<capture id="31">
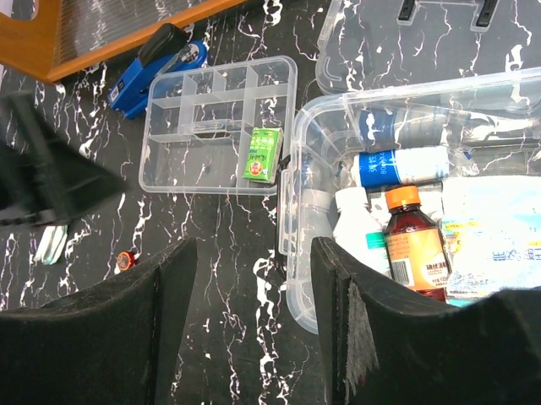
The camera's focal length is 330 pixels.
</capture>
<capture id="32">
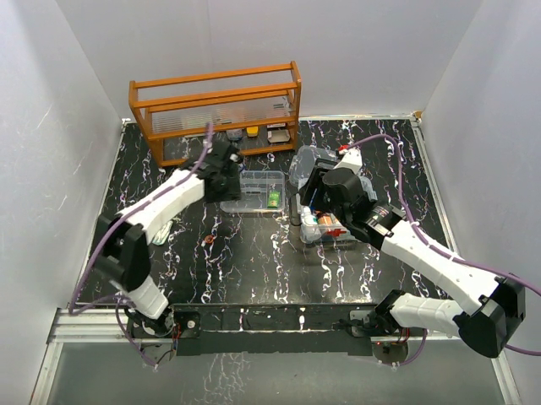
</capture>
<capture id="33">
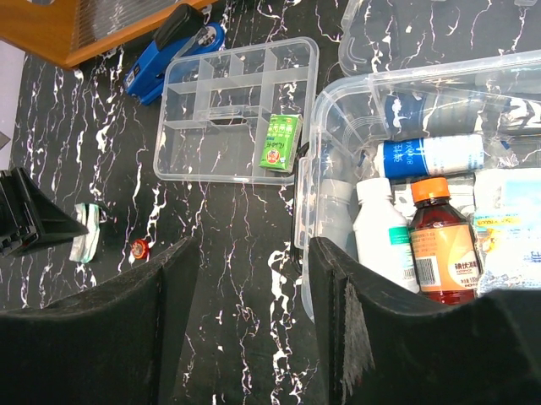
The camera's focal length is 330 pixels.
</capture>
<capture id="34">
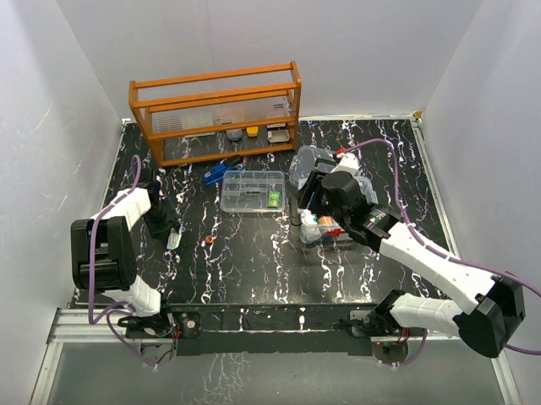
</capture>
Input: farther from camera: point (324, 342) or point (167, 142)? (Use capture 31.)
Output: Point (167, 142)
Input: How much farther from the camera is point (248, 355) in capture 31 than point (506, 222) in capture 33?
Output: 128 millimeters
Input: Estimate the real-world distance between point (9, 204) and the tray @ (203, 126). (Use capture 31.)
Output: 211 millimeters
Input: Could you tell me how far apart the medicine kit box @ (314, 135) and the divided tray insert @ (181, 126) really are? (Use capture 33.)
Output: 256 millimeters
